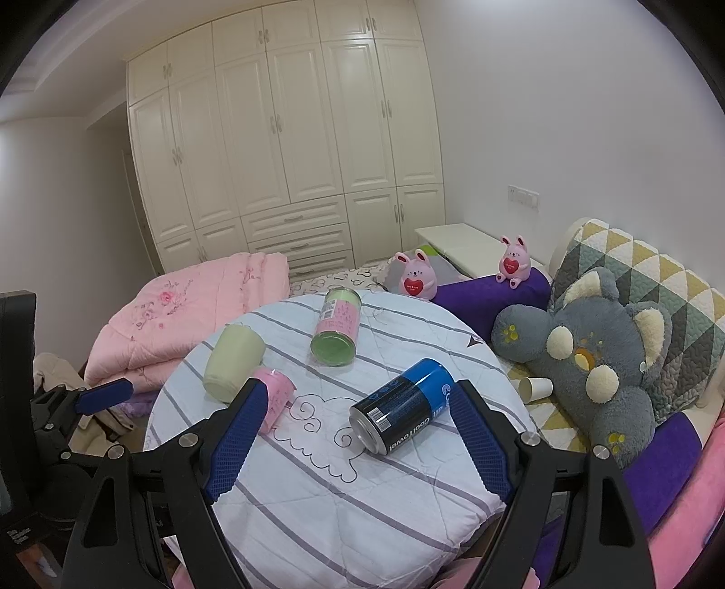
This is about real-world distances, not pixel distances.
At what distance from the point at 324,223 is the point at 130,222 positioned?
270.7cm

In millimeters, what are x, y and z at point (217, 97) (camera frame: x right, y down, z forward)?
(-1016, -1550, 1385)

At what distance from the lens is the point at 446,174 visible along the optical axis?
1.904m

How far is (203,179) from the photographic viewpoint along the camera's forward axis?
1684 mm

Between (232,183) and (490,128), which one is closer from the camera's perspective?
(490,128)

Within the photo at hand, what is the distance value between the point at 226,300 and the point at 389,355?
89.7cm

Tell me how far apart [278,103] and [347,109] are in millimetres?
497

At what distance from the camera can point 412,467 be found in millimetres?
257

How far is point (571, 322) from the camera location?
1.980 ft

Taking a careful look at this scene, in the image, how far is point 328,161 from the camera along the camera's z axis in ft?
5.947

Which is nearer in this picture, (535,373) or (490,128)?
(535,373)

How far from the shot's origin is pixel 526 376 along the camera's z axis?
28.19 inches

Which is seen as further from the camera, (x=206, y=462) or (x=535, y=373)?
(x=535, y=373)

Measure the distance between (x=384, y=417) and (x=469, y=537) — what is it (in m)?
0.163

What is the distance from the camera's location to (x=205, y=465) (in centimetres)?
6.4

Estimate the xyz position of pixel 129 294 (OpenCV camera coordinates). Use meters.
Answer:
(-2.645, -0.189, 2.448)

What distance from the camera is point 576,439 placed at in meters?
0.495

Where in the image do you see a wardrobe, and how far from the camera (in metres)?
[290,136], 1.669 metres

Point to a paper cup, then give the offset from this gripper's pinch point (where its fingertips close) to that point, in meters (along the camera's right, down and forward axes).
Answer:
(537, 388), offset (0.483, 0.171, 0.488)
